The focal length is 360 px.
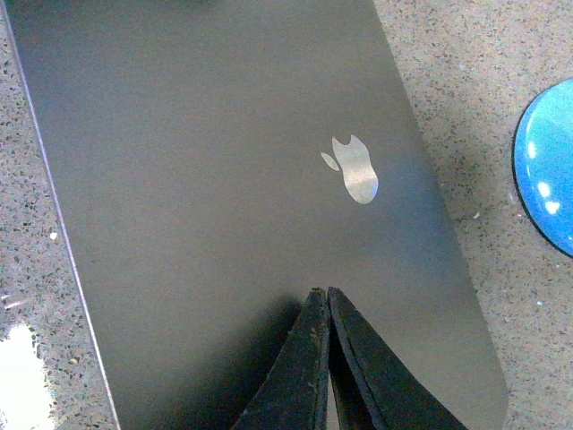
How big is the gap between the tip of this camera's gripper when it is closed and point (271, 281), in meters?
0.013

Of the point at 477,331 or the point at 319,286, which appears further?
the point at 477,331

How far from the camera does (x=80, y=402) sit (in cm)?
17.9

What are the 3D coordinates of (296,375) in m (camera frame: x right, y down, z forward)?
(0.002, 0.029, 0.066)

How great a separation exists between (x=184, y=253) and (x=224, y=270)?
0.011 metres

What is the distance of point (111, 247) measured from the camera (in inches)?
2.96

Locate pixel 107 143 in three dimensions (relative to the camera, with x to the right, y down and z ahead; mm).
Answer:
(-40, -17, 80)

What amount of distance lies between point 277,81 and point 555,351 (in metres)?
0.258

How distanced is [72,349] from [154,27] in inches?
6.52

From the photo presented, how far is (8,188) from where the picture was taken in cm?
18.6

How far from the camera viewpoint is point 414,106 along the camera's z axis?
24.3 cm

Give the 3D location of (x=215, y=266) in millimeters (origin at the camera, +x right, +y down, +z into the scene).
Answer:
(-18, 12, 90)

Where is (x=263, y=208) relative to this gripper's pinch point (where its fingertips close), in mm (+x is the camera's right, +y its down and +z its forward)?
(-15, -26, 3)

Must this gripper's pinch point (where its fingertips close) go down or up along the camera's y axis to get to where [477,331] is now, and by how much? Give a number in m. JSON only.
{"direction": "down", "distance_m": 0.043}

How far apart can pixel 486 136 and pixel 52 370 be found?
0.992 feet

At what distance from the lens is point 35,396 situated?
17.6 cm

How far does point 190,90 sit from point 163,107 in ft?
0.033

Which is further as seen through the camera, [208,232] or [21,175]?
[21,175]

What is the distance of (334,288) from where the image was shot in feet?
0.303

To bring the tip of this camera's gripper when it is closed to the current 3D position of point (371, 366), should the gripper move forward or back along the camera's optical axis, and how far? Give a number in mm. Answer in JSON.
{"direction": "back", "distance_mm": 32}

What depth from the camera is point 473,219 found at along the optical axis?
0.786 feet

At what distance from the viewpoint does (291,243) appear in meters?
0.107

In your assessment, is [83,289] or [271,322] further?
[271,322]

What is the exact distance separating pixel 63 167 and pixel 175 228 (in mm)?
27

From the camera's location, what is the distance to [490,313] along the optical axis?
0.761 feet

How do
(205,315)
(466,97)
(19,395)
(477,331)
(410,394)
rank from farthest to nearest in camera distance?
(466,97) → (477,331) → (19,395) → (205,315) → (410,394)

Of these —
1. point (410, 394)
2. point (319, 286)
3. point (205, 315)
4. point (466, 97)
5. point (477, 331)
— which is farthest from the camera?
point (466, 97)
